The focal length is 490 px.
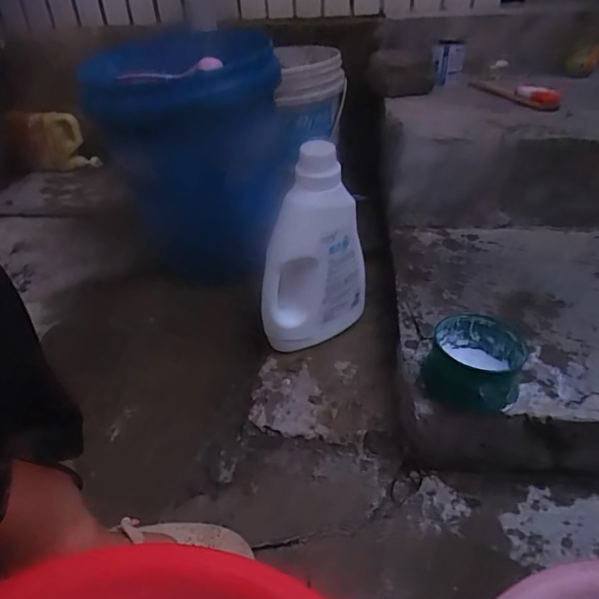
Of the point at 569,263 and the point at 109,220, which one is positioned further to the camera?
the point at 109,220

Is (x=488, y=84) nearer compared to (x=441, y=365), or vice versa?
(x=441, y=365)

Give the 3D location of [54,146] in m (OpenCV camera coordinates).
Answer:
(-0.634, -0.395, 1.261)

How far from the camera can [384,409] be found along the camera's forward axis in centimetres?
64.3

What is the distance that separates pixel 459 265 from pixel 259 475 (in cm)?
45.7

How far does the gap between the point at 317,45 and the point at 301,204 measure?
0.675 metres

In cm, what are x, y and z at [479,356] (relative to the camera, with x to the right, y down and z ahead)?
(22.5, 7.2, 61.6)

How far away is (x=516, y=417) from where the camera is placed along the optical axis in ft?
1.829

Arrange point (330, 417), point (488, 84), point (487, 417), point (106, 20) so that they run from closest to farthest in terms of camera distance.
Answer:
point (487, 417)
point (330, 417)
point (488, 84)
point (106, 20)

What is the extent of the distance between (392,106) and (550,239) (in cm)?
41.8

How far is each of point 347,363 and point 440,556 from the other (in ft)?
0.896

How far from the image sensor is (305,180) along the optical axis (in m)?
0.648

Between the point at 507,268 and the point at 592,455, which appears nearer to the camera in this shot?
the point at 592,455

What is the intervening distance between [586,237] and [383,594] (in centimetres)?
67.9

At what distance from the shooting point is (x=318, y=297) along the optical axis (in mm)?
701

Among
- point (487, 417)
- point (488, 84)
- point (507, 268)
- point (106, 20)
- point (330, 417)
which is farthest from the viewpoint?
point (106, 20)

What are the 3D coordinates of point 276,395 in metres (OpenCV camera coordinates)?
(-0.031, 0.131, 0.670)

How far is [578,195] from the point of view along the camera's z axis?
2.859 ft

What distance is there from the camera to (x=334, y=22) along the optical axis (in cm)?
122.1

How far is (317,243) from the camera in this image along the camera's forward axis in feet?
2.162

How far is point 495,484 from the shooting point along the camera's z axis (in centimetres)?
60.8

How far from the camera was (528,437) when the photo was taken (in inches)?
22.49

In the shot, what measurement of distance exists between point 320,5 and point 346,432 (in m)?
1.085
